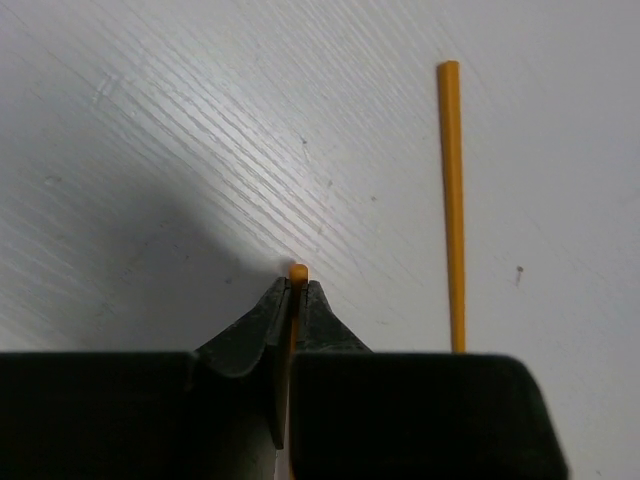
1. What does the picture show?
A dark gripper holds a thin orange stick over a scuffed white surface, with another orange stick lying to the right.
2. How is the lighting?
The lighting is rather dim, with a soft shadow to the left of the gripper.
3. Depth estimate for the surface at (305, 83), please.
The camera sees the surface at (305, 83) at a depth of 14.7 cm.
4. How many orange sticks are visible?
Two.
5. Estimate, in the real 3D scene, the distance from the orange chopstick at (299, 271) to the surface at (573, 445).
The actual distance between the orange chopstick at (299, 271) and the surface at (573, 445) is close to 20.1 cm.
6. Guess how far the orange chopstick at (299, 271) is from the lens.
The orange chopstick at (299, 271) lies at roughly 15.3 cm from the camera.
